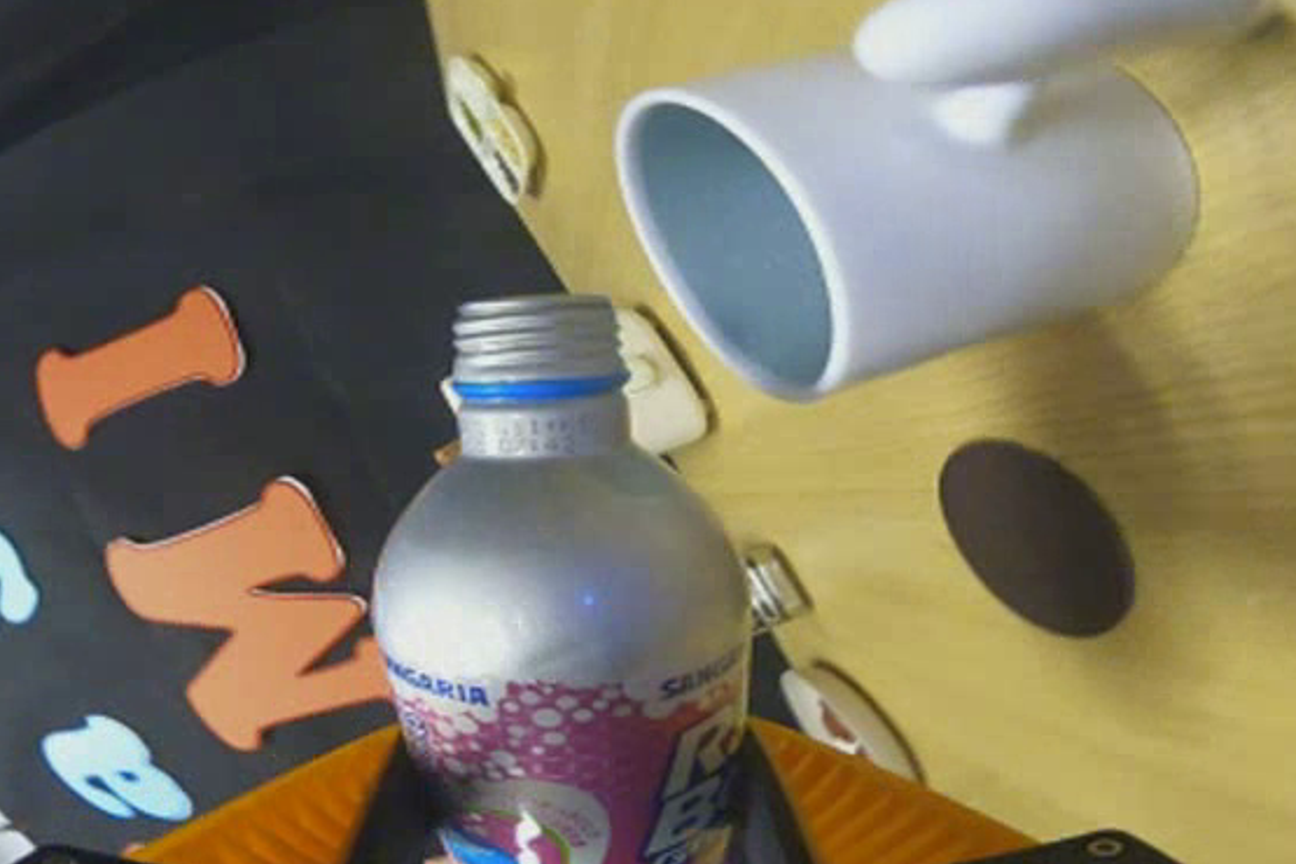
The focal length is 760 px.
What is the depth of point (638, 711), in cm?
10.4
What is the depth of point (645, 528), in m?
0.107
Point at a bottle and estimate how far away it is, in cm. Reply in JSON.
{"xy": [561, 648], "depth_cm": 10.0}
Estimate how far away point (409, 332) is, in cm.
74.4
